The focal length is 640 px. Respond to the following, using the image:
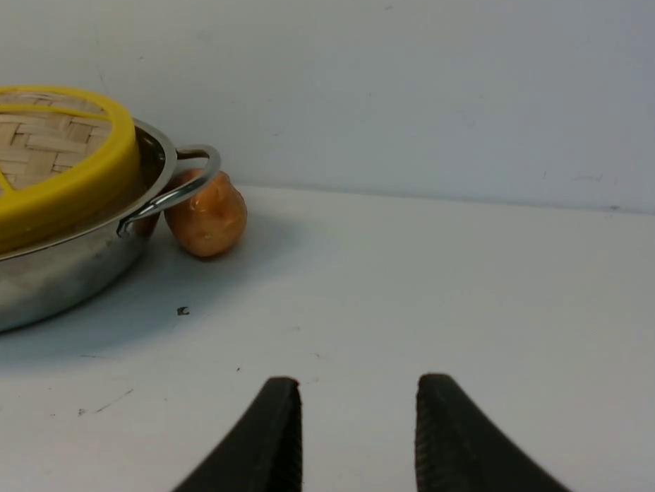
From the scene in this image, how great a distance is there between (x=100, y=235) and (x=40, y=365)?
0.082 meters

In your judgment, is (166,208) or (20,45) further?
(20,45)

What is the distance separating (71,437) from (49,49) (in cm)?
37.5

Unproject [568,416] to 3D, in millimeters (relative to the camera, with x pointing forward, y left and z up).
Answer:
(342, -130, -92)

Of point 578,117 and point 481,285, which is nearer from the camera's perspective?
point 481,285

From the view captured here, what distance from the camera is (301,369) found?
1.223ft

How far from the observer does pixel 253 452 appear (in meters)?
0.087

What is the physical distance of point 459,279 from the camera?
0.459 m

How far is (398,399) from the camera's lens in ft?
1.155

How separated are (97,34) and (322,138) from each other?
0.209 metres

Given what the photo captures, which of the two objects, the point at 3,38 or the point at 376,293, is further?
the point at 3,38

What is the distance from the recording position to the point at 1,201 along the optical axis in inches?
14.33

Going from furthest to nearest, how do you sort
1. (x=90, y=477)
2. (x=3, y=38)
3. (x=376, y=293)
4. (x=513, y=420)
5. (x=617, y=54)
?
(x=3, y=38)
(x=617, y=54)
(x=376, y=293)
(x=513, y=420)
(x=90, y=477)

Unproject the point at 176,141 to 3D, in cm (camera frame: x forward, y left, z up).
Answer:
(59.5, 13.9, 9.7)

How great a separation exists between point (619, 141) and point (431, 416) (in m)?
0.496

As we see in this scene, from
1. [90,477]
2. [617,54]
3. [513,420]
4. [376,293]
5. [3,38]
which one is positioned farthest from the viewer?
[3,38]

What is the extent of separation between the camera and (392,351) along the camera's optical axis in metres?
0.388

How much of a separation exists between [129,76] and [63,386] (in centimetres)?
30.9

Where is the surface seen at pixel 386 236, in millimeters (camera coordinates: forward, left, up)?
(513, -47, 8)

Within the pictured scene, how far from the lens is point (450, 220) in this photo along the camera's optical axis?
536mm

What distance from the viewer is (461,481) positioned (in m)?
0.084

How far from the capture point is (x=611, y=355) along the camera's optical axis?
0.387m

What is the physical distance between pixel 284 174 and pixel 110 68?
17.6 centimetres
